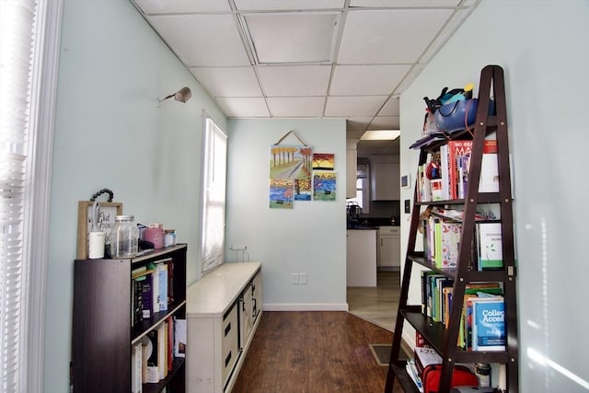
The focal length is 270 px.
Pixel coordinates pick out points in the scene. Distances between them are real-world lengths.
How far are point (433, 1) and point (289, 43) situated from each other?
3.17ft

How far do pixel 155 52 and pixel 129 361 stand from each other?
1864 millimetres

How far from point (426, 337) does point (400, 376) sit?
0.49m

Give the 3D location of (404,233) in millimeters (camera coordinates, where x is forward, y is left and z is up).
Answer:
(2814, -1132, -379)

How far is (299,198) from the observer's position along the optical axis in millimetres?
3670

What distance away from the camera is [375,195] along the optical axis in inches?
251

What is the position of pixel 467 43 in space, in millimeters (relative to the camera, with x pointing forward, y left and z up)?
(1749, -1110, 977)

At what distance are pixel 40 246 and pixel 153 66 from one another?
134 cm

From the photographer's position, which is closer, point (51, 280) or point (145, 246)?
point (51, 280)

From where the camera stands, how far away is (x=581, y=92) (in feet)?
3.41

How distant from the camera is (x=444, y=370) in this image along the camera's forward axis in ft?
4.19

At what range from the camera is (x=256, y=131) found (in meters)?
3.73

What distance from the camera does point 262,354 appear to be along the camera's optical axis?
2.51 meters

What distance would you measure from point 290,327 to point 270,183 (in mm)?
1778

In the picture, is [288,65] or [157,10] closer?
[157,10]

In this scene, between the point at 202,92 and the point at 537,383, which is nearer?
the point at 537,383

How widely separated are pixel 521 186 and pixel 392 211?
5488 millimetres

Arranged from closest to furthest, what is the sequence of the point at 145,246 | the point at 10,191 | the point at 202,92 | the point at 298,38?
the point at 10,191 < the point at 145,246 < the point at 298,38 < the point at 202,92

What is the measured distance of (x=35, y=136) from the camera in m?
1.02

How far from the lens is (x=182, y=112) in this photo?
2.33 m

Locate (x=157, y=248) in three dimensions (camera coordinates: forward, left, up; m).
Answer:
(1.58, 0.79, -0.30)

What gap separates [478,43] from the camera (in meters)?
1.65

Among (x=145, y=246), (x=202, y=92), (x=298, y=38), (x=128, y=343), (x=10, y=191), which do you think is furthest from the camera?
(x=202, y=92)
